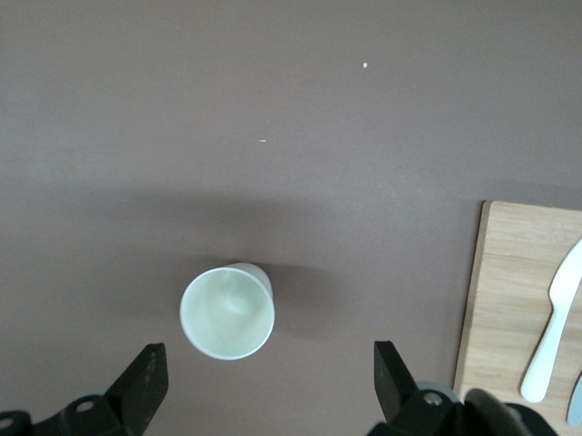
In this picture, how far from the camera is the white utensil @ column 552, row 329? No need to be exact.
Around 33 cm.

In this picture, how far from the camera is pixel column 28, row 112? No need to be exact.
Around 36 cm.

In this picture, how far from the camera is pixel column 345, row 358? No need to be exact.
Around 36 cm.

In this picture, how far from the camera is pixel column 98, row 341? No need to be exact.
Around 37 cm.

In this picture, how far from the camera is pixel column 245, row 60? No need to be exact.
Around 35 cm.

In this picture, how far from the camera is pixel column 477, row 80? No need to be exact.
Around 34 cm.

